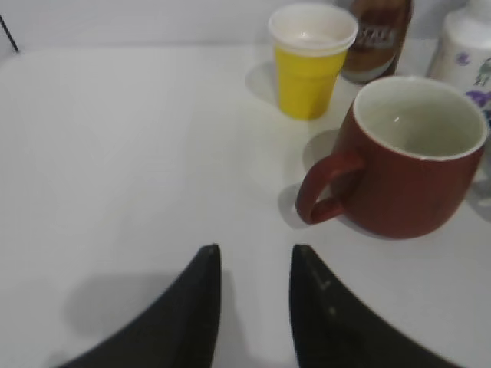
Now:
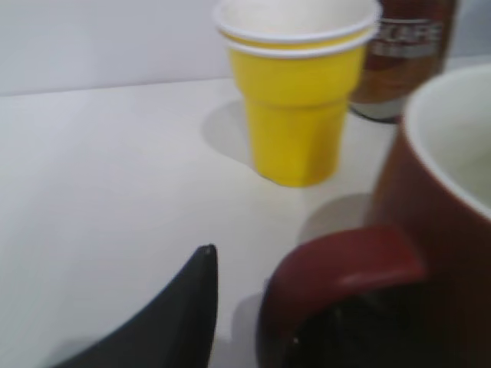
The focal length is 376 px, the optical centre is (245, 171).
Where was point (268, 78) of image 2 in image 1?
[295, 63]
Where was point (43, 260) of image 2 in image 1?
[169, 149]
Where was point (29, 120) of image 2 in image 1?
[131, 64]
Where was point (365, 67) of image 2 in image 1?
[352, 50]
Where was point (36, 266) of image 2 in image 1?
[166, 152]
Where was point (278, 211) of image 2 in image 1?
[292, 133]
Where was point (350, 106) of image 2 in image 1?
[341, 71]
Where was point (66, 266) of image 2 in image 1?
[182, 153]
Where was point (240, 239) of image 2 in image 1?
[271, 146]
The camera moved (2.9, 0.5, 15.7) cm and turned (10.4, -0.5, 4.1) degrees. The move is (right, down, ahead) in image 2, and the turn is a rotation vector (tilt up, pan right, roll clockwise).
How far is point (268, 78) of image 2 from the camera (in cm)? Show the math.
Same point in image 1: (295, 63)
Lens distortion: small
With the camera's turn undone = (295, 63) rotated by (-10.4, 0.5, -4.1) degrees = (291, 131)
Shift in y = 131 - 78 = 53 px
Pixels from centre = 131 - 171 = -40 px
Depth = (focal length * move down - pixels from centre * move ahead) / shift = (376 * 0.5 - (-40) * 15.7) / 53 = (188 - (-628)) / 53 = 816 / 53 = 15.4 cm
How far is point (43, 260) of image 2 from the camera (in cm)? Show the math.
Same point in image 1: (169, 149)
Lens distortion: small
With the camera's turn undone = (169, 149) rotated by (-10.4, 0.5, -4.1) degrees = (173, 223)
Shift in x = 173 - 43 = 130 px
Pixels from centre = 173 - 245 = -72 px
Depth = (focal length * move right - pixels from centre * move ahead) / shift = (376 * 2.9 - (-72) * 15.7) / 130 = (1090.4 - (-1130.4)) / 130 = 2220.8 / 130 = 17.1 cm
